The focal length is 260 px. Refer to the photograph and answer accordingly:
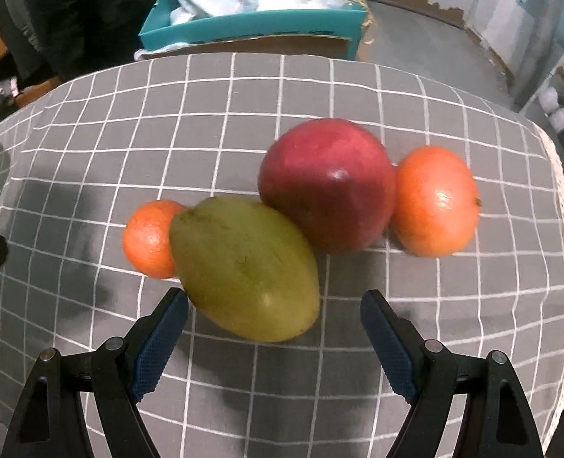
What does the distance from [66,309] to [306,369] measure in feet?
0.599

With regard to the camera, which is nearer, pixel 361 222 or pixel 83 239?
pixel 361 222

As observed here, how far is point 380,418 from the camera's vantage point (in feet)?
0.404

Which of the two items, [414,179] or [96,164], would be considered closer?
[414,179]

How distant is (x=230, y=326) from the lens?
0.106 m

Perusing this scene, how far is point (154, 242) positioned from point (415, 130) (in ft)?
0.660

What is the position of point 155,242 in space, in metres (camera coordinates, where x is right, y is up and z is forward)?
(-0.065, -0.007, 0.121)

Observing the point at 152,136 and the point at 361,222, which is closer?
the point at 361,222

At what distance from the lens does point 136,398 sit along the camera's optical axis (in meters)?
0.055

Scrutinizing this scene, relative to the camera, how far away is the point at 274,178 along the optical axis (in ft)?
0.388

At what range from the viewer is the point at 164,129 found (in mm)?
183

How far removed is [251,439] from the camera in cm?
11.8

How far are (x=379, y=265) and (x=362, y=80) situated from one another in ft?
0.479

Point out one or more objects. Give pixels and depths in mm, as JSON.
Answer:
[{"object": "grey checked cloth", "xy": [243, 115], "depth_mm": 183}, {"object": "green mango", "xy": [245, 267], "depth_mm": 93}, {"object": "small orange", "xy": [149, 240], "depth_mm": 121}, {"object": "larger orange", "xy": [434, 200], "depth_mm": 115}, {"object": "red apple", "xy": [328, 184], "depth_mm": 106}]

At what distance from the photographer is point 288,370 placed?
0.453 feet

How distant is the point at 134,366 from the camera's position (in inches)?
2.41

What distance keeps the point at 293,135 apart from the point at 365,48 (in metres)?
0.379

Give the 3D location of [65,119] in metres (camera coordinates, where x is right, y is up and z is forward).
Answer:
(-0.225, 0.114, 0.178)
